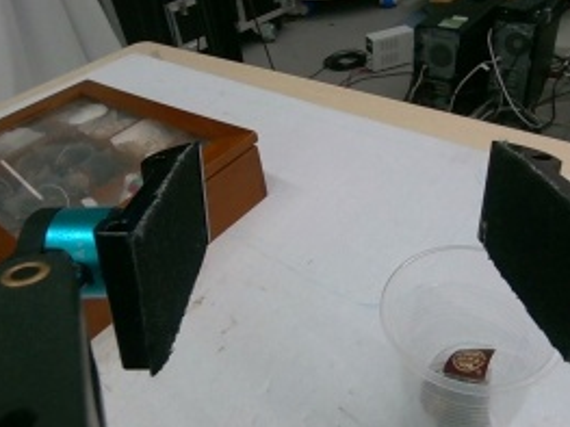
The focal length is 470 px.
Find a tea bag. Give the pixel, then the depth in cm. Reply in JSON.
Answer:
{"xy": [464, 367], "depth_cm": 21.9}

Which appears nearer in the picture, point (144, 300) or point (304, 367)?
point (144, 300)

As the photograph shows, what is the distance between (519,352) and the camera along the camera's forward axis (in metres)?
0.206

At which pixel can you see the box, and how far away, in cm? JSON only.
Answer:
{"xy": [81, 165], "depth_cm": 40.0}

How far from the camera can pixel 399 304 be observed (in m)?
0.209

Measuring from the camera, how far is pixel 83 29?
1.964m

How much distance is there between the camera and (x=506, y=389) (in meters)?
0.158

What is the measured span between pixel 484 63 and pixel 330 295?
152.1 cm

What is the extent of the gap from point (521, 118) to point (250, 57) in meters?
1.439

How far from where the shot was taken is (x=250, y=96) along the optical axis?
1.862 feet

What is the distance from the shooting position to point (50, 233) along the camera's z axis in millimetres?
83

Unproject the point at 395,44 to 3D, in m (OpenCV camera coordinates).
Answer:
(0.499, -0.761, 2.077)

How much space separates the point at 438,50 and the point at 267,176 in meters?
1.324

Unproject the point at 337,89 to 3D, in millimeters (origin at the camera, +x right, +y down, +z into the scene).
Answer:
(64, -152, 572)

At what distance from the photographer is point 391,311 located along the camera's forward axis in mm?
200

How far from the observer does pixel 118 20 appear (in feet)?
6.623

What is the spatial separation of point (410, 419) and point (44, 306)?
22.8cm

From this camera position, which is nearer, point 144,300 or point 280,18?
point 144,300

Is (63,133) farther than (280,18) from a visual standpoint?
No
